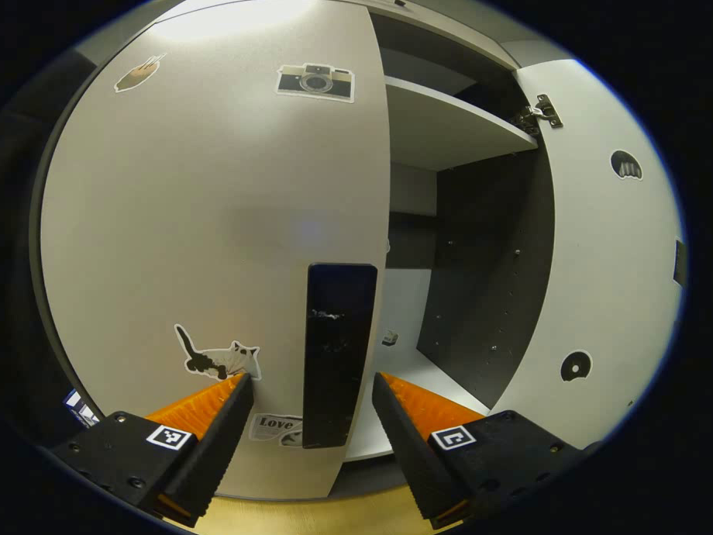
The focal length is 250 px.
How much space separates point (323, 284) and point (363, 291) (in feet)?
0.056

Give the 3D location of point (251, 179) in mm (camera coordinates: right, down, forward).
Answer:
(-52, -52, 111)

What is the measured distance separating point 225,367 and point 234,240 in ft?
0.290

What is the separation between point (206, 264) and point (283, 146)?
0.083 m

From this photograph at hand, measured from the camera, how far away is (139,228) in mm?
94

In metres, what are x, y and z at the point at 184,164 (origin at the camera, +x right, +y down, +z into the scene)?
(-0.088, -0.063, 0.097)

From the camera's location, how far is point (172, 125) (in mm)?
88

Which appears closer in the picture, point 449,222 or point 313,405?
point 313,405

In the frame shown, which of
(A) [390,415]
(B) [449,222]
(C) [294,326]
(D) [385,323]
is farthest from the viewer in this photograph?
(D) [385,323]

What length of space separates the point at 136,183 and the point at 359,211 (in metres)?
0.129

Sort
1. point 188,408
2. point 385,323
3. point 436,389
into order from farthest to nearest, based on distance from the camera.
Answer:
point 385,323 → point 436,389 → point 188,408

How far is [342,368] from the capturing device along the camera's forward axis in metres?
0.108

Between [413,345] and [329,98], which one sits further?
[413,345]

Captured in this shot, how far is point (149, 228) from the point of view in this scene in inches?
3.78

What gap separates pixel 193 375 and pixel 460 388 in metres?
0.422

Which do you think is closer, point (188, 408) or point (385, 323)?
point (188, 408)

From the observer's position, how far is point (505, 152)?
0.277 meters

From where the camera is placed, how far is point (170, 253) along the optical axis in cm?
10.3

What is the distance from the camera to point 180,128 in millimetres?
90

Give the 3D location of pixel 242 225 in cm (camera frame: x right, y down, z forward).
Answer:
(-5.7, -2.5, 11.4)

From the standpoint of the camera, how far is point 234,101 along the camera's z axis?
0.098 meters

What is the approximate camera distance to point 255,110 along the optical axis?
0.103m

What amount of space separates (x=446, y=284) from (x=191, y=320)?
418 millimetres
